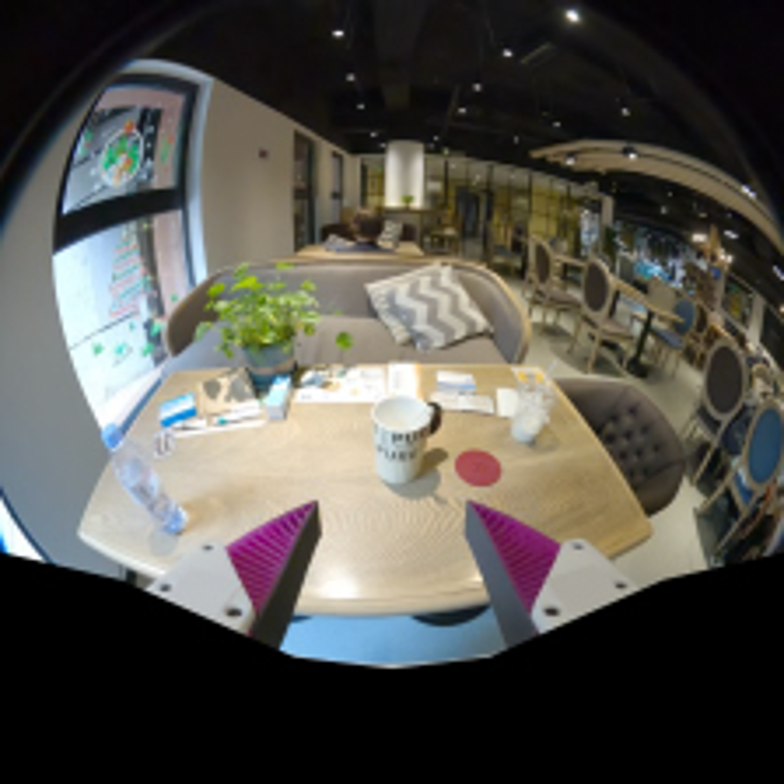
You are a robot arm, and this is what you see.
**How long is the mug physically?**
5.2 inches

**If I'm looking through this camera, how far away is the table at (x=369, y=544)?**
16.3 inches

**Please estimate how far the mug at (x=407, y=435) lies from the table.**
6.9 inches

